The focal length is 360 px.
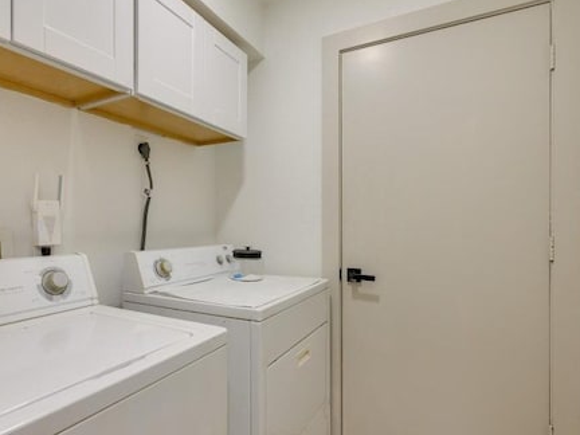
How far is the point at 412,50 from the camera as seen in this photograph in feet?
5.89

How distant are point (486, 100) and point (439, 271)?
0.77 meters

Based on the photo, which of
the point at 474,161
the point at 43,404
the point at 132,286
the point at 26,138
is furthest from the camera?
the point at 474,161

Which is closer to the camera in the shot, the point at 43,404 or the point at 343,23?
the point at 43,404

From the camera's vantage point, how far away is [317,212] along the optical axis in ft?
6.36

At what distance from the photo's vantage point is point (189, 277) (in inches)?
63.0

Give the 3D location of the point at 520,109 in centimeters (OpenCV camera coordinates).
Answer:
(93, -44, 162)

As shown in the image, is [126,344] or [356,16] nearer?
[126,344]

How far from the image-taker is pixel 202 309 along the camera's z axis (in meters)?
1.20

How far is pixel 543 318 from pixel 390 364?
651mm

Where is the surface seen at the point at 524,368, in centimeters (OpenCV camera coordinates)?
(95, 63, 159)

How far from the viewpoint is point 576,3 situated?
1.53m

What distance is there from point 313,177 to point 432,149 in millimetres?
576

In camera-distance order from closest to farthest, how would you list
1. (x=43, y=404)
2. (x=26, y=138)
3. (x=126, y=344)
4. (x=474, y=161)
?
(x=43, y=404) < (x=126, y=344) < (x=26, y=138) < (x=474, y=161)

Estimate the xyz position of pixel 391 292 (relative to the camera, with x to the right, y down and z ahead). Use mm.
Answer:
(475, 363, 1792)

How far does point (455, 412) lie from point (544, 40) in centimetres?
160

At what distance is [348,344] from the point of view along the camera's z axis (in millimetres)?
1860

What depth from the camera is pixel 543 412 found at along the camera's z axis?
5.12ft

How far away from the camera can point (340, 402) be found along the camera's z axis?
1.85 metres

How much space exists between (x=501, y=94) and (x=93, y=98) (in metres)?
1.66

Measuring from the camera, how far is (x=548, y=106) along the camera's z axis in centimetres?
158

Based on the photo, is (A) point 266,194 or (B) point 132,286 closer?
(B) point 132,286

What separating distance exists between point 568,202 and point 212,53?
62.8 inches
